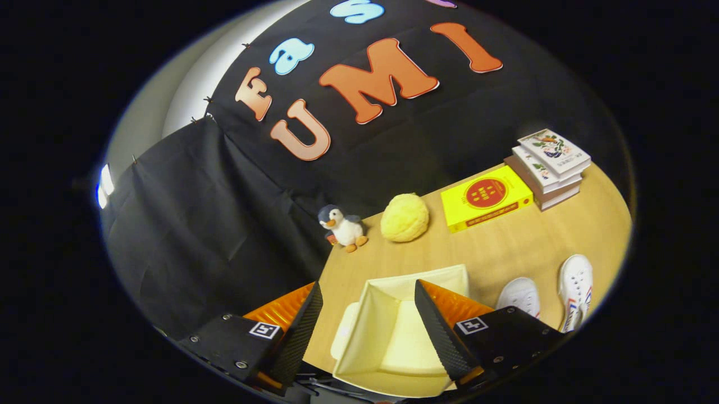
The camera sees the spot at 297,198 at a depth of 40.6 inches.
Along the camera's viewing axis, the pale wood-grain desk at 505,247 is 13.2 inches out.
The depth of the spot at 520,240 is 12.4 inches.
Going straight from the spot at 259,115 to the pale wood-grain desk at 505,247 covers 45.0 inches.
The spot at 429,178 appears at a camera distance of 29.2 inches.
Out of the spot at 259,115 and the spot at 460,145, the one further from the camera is the spot at 259,115.
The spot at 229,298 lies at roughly 25.2 inches from the camera.
